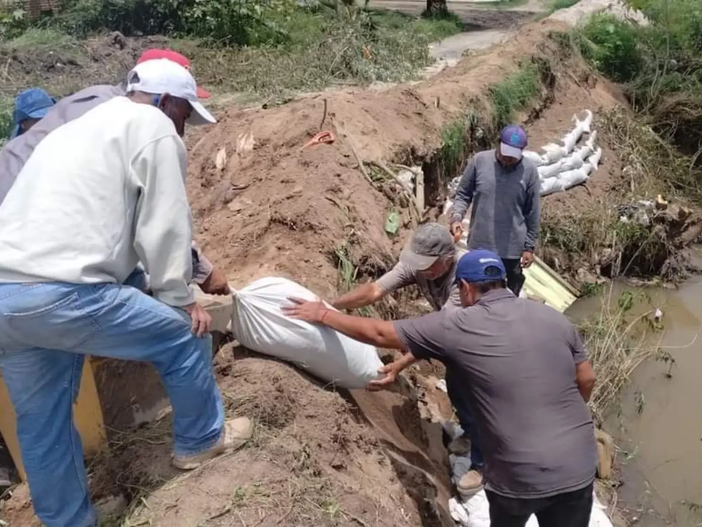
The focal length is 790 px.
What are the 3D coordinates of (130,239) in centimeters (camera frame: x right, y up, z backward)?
(-71, 8, -258)

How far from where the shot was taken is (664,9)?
500 inches

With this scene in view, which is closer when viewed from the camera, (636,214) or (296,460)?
(296,460)

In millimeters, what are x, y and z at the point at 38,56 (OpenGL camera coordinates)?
(-4523, 2998, -11715)

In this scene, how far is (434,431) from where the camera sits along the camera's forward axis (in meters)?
4.49

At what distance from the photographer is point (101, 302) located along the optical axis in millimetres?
2502

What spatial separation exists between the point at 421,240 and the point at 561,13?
1140cm

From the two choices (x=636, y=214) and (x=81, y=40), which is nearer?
(x=636, y=214)

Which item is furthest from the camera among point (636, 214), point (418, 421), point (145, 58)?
point (636, 214)

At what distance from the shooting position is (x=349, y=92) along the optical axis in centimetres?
790

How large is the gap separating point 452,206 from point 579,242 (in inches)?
108

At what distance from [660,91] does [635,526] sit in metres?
8.68

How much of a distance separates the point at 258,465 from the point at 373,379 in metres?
0.91

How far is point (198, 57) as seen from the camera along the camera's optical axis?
11551mm

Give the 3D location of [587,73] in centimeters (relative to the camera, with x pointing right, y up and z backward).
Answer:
(354, 284, -1174)

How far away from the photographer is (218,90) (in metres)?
10.2

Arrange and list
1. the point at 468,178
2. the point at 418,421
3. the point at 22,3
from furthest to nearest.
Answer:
the point at 22,3 → the point at 468,178 → the point at 418,421

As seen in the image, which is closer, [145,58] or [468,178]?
[145,58]

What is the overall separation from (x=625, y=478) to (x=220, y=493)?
3258mm

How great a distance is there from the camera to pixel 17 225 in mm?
2471

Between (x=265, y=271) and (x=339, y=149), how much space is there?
172 centimetres

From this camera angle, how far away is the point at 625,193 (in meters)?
9.12

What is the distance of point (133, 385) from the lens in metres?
3.29
